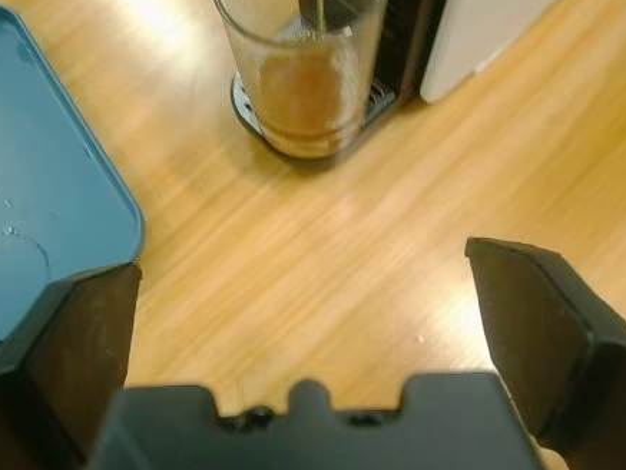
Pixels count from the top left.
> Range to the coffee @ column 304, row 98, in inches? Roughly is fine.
8
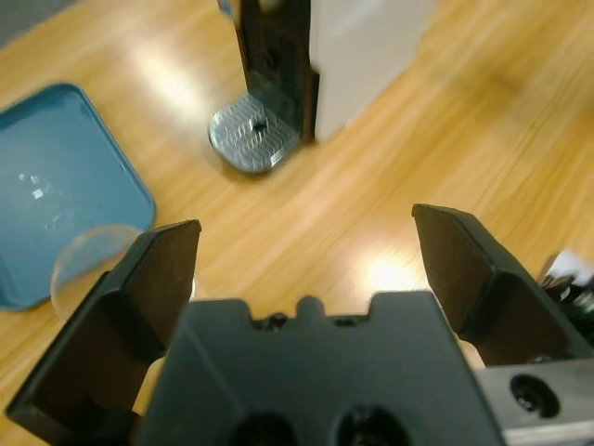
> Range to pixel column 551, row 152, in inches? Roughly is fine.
13
